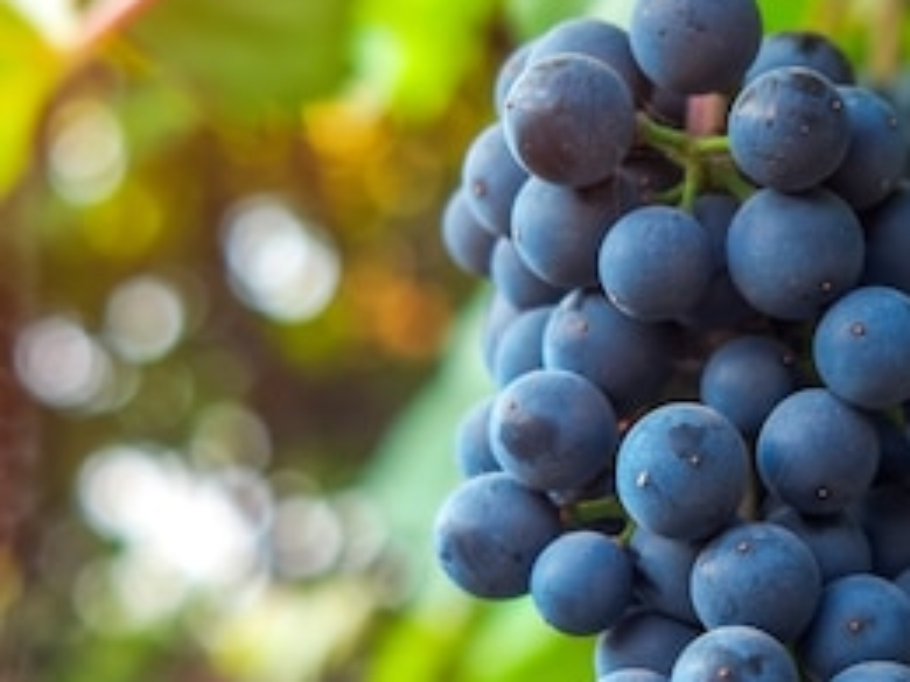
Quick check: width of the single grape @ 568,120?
1.5 cm
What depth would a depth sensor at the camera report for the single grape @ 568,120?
37.4 cm
